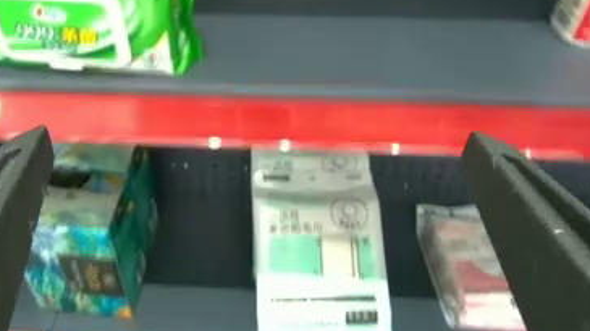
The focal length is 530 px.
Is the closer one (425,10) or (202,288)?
(425,10)

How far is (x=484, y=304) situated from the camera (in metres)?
0.764

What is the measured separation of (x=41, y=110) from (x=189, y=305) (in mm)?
442

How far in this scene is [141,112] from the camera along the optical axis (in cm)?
44.5

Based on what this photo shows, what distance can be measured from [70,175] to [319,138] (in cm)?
40.0

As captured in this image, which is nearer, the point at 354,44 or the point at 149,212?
the point at 354,44

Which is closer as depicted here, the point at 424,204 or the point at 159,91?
the point at 159,91

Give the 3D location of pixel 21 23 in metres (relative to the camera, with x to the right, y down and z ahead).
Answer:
(-0.229, -0.120, 0.421)

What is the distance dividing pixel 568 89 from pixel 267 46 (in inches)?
9.82

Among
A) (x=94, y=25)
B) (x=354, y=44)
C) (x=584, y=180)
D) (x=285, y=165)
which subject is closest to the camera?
(x=94, y=25)

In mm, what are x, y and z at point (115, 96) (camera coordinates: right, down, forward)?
(-154, -59, 440)

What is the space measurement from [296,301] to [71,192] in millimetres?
333

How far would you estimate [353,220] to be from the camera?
78.9 cm

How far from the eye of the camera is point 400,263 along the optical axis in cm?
86.3

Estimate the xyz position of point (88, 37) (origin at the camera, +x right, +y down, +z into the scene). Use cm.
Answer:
(-17.2, -10.6, 42.5)

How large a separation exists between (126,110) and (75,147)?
1.073ft

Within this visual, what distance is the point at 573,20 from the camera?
51.8 cm

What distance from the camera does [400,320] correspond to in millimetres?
786

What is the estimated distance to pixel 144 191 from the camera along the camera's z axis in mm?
793

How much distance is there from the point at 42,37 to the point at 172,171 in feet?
1.663

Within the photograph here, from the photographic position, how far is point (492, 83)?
45.8cm

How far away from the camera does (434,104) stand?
0.446 m

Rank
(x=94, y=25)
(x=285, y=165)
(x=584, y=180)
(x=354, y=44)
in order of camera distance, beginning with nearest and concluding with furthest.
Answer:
1. (x=94, y=25)
2. (x=354, y=44)
3. (x=285, y=165)
4. (x=584, y=180)
